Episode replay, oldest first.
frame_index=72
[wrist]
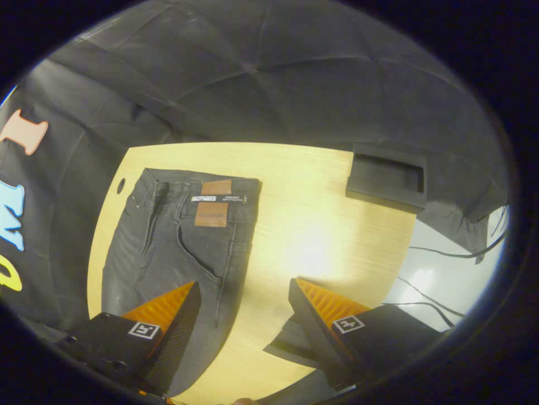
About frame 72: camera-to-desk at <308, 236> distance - 6.5in.
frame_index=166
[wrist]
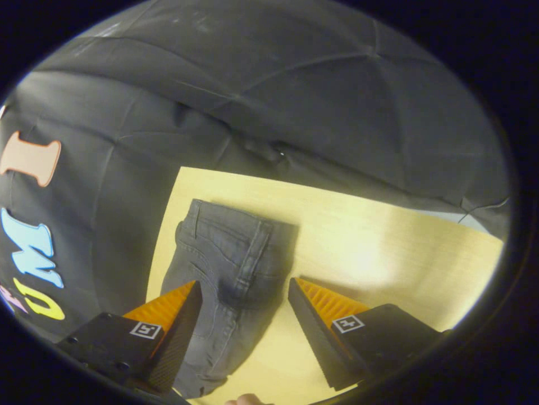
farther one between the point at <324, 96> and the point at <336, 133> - The point at <336, 133>.
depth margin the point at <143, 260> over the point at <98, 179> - 5.4in.
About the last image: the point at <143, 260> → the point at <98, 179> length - 14.7in.
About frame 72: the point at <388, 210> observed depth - 5.7in.
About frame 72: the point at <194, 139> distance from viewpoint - 30.9in.
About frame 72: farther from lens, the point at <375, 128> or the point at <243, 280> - The point at <375, 128>.
